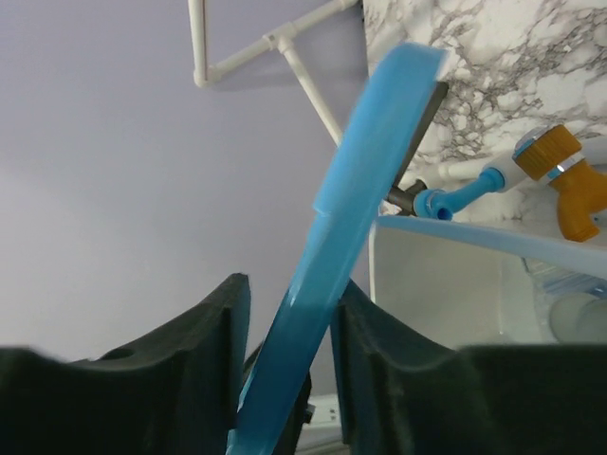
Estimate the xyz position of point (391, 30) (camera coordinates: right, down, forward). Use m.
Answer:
(0.160, -0.373, 0.694)

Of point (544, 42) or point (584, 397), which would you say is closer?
point (584, 397)

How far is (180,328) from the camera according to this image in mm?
88

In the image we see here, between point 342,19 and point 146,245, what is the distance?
0.66m

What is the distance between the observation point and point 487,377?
0.104 feet

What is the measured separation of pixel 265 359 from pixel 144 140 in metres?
0.75

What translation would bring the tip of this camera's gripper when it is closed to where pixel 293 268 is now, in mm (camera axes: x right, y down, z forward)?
(-23, 70, 706)

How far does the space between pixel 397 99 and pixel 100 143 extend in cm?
78.1

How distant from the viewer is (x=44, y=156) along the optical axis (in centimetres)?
71.2

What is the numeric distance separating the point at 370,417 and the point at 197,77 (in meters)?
0.76

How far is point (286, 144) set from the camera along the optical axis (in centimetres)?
83.4

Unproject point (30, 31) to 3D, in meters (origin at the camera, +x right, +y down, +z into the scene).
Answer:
(-0.518, -0.372, 0.693)

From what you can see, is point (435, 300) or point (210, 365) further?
point (435, 300)

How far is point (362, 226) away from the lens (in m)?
0.11

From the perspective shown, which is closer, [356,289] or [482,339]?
[356,289]

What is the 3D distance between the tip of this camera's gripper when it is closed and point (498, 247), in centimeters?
17.1

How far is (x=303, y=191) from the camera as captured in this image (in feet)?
2.79

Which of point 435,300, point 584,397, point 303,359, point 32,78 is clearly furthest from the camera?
point 32,78

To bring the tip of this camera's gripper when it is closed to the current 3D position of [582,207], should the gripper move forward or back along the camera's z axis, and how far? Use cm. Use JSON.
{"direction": "forward", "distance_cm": 9.7}

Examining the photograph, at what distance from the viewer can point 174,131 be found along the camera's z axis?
77.3 cm

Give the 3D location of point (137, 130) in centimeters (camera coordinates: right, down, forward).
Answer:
(-34.5, -20.2, 75.4)

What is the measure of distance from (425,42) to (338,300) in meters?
0.61

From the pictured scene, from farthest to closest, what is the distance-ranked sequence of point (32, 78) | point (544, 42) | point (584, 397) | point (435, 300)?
point (32, 78) → point (435, 300) → point (544, 42) → point (584, 397)

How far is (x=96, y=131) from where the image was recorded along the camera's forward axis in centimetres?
73.4

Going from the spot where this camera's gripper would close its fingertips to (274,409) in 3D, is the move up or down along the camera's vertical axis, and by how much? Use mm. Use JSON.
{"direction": "down", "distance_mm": 36}

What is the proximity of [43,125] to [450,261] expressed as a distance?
2.523ft

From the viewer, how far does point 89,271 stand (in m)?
0.75
